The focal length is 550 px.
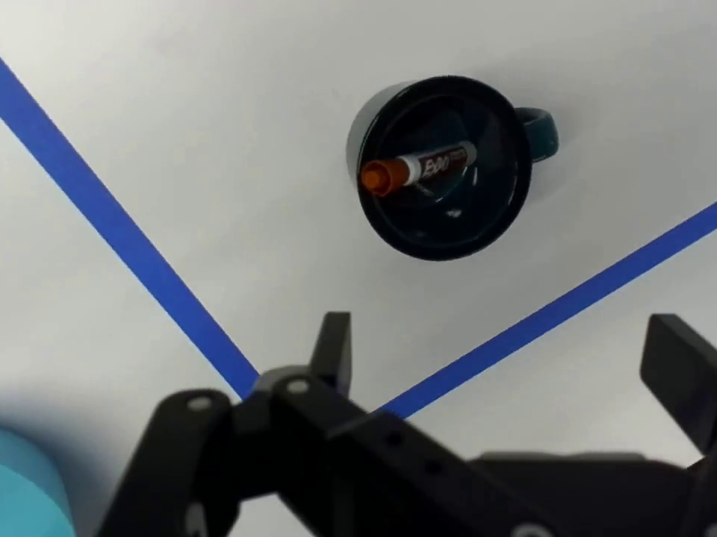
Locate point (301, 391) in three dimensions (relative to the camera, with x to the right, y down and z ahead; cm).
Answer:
(-1.2, 2.6, 11.4)

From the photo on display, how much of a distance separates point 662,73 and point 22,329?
492mm

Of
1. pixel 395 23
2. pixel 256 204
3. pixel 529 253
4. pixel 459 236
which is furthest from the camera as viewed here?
pixel 529 253

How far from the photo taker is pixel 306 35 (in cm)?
35.2

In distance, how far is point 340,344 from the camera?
0.447 ft

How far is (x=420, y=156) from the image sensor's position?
1.024 ft

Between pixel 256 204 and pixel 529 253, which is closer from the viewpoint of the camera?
pixel 256 204

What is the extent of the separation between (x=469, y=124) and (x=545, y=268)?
0.14 metres

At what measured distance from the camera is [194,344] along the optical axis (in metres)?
0.42

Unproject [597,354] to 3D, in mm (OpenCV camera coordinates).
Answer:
(210, 76, 471)

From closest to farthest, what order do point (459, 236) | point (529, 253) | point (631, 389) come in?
1. point (459, 236)
2. point (529, 253)
3. point (631, 389)

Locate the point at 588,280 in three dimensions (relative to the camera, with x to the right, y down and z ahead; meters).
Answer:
(0.190, 0.010, 0.443)

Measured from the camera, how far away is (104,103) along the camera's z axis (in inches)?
13.82

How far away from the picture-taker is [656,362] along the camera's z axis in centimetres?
14.8

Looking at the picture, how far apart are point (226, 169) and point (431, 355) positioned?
0.706 feet

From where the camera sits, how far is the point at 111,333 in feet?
1.33

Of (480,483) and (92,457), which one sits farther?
(92,457)

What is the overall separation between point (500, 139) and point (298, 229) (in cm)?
15.6

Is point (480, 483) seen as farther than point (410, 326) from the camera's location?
No

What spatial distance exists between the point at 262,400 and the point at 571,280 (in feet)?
1.24

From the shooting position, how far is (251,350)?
425 mm

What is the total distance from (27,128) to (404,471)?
36.0 centimetres

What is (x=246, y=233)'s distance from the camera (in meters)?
0.39
